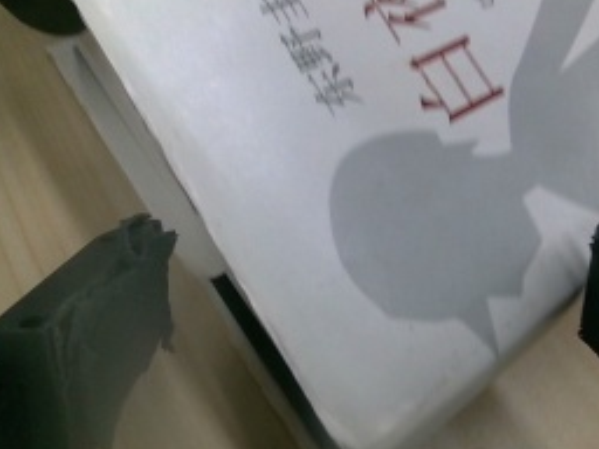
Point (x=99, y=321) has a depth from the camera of 0.067 m.
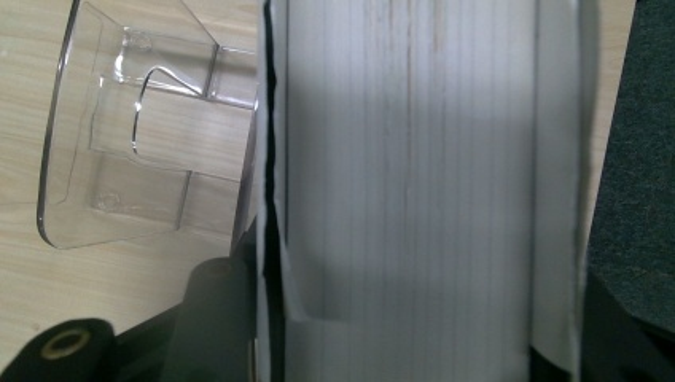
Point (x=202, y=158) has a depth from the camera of 0.261 m.
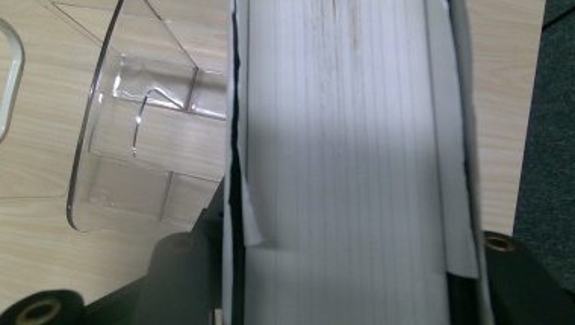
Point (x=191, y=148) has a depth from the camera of 0.296 m.
